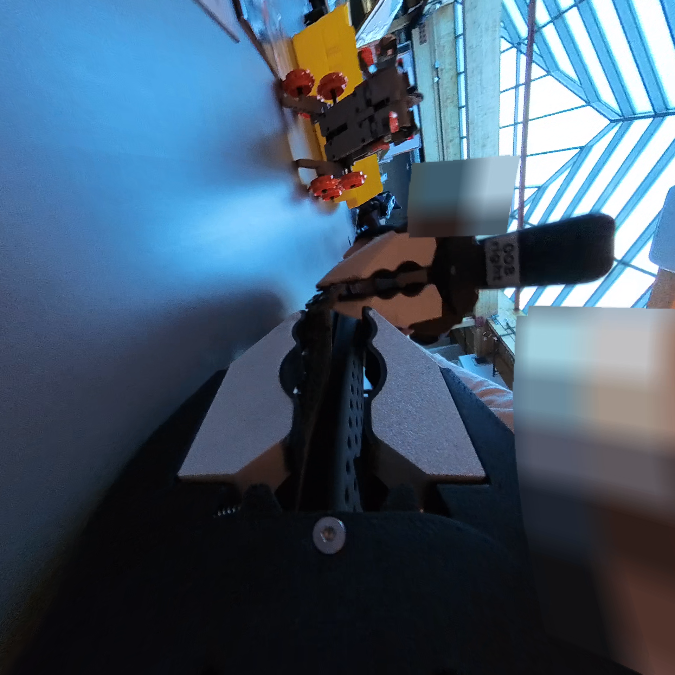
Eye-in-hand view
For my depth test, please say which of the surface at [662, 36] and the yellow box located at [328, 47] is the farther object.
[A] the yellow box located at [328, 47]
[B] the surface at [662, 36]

B

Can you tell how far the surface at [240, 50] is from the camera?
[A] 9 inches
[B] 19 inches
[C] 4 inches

A

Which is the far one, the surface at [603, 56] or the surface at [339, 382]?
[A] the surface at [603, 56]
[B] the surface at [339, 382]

A

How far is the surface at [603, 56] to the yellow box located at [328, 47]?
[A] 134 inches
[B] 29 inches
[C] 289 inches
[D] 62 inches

C

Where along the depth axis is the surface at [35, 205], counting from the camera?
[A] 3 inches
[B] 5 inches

A

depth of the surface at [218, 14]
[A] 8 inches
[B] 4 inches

A

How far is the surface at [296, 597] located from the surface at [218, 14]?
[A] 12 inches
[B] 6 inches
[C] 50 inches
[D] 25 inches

A

